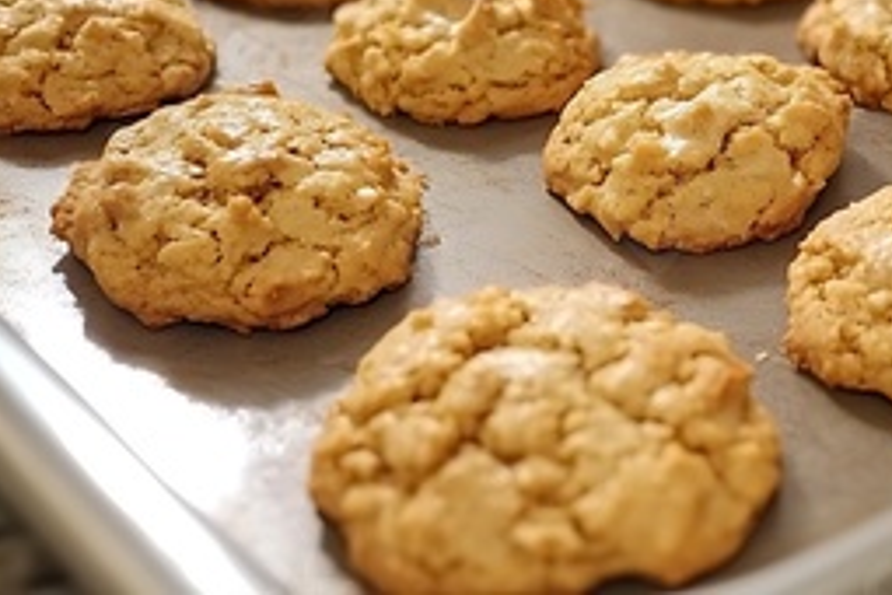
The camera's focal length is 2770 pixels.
<question>Am I right that pixel (397, 404) is closer to the camera than pixel (61, 96), or not? Reply YES or NO.</question>
<answer>YES</answer>
<question>How far from the camera would you say the cookie @ (243, 211) is?</question>
<answer>52.3 cm</answer>
<question>the depth at pixel (470, 176)?</question>
<answer>57.6 cm</answer>
<question>Give me the range from the camera to pixel (466, 187).</question>
<answer>57.2 cm</answer>
<question>The cookie @ (243, 211) and pixel (470, 176): distance?</question>
<answer>6.5 cm</answer>
